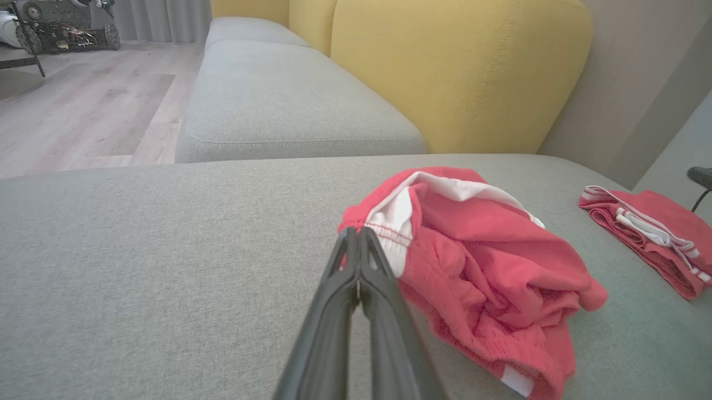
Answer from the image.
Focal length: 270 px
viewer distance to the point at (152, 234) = 24.6 cm
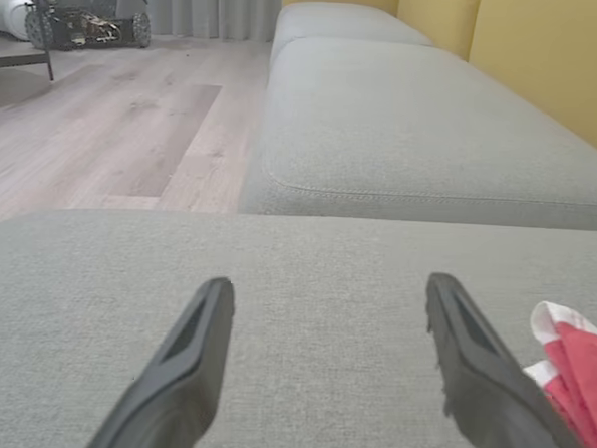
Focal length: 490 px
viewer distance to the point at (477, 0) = 151.0 cm
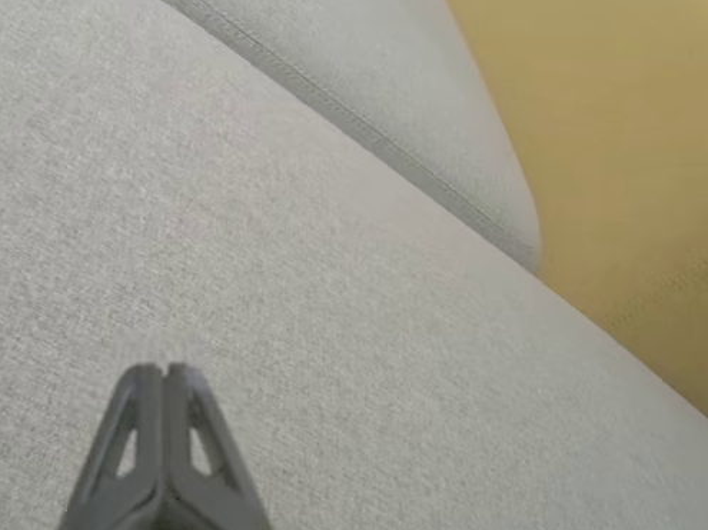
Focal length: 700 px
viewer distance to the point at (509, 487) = 32.0 cm
